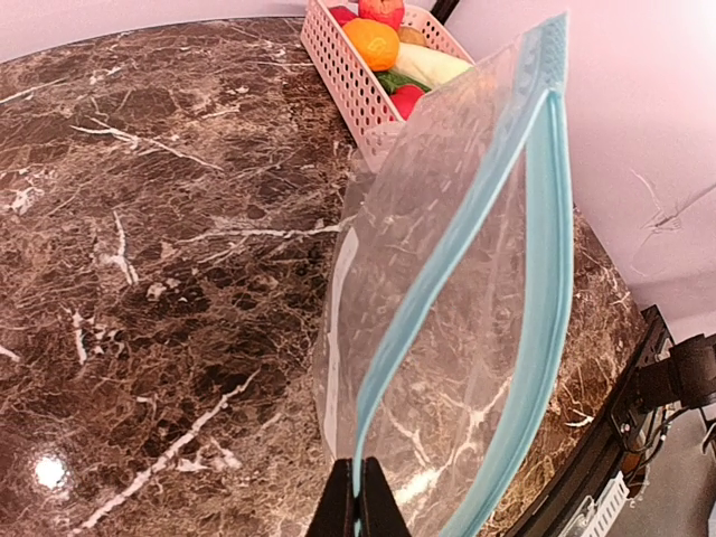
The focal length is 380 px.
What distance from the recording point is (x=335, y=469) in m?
0.08

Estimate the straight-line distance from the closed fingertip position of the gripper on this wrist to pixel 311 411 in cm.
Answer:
18.7

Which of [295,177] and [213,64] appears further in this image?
[213,64]

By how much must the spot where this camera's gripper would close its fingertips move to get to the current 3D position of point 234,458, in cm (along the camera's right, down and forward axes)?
(-8.1, 7.5, 14.2)

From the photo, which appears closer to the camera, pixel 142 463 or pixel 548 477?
pixel 142 463

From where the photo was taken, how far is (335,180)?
0.38 m

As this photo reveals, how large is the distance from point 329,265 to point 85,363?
213mm

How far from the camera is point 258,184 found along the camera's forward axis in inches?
13.55

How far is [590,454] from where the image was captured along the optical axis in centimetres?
34.4

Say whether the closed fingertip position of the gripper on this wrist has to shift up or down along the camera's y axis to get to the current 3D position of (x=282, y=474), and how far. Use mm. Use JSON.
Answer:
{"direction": "down", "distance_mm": 90}

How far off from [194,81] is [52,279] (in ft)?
0.88

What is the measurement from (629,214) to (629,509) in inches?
18.76

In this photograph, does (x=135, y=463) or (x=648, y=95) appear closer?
(x=135, y=463)

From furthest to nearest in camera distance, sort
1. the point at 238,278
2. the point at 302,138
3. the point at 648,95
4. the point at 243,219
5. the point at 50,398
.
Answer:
the point at 648,95 > the point at 302,138 > the point at 243,219 > the point at 238,278 > the point at 50,398

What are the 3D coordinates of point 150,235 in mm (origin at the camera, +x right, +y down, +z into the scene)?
(-161, -28, 283)

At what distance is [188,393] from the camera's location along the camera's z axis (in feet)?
0.80

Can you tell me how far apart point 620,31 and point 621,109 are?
0.14m

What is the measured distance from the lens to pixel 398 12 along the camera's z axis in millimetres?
438

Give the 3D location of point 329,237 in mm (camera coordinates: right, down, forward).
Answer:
(-17, -29, 345)

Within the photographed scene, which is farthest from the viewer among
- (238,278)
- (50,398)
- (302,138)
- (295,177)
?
(302,138)

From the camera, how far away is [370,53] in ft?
1.26

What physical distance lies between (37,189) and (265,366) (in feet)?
0.84

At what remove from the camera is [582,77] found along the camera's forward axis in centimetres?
52.5

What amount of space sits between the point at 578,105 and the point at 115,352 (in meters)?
0.74

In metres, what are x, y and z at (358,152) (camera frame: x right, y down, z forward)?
(0.011, -0.129, 0.409)

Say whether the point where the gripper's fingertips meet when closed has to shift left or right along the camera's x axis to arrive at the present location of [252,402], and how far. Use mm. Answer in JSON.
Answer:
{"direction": "left", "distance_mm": 71}

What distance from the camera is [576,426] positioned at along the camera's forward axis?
1.162 ft
